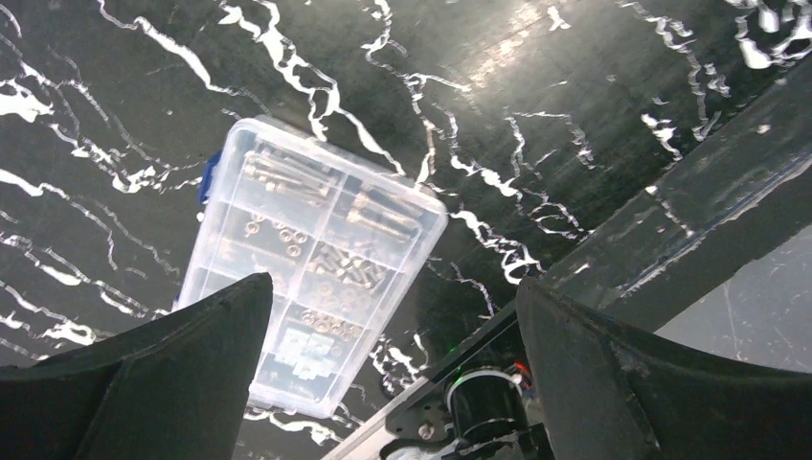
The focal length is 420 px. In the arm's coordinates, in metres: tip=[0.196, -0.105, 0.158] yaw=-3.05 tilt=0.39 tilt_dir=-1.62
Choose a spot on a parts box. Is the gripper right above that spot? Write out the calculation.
Parts box: at (316, 259)
Spot straight below the gripper: (383, 174)
Gap right in the picture ≈ -0.044 m
Gap up in the picture ≈ -0.055 m
Picture right, in the arm's axes = (cos(yaw), sin(yaw)) = (cos(-3.05), sin(-3.05)) = (-0.996, -0.091)
Picture up, in the arm's axes = (-sin(yaw), cos(yaw)) = (0.091, -0.996)
Move = gap right · picture right + gap up · picture up = -0.044 · (-0.996, -0.091) + (-0.055) · (0.091, -0.996) = (0.039, 0.059) m
New position = tip + move = (0.196, -0.105) + (0.039, 0.059) = (0.235, -0.046) m
Length of the move = √(0.039² + 0.059²) = 0.071 m
Lined up (within 0.02 m)? 0.071 ≥ 0.02, so no
